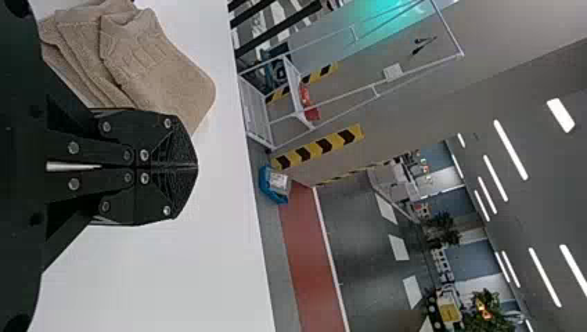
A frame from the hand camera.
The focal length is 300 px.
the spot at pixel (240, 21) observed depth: 243 cm
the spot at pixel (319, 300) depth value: 246 cm
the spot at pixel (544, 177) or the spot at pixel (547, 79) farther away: the spot at pixel (544, 177)
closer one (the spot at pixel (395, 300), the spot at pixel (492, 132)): the spot at pixel (395, 300)
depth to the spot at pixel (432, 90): 207 cm
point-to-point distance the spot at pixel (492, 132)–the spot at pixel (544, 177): 203 cm
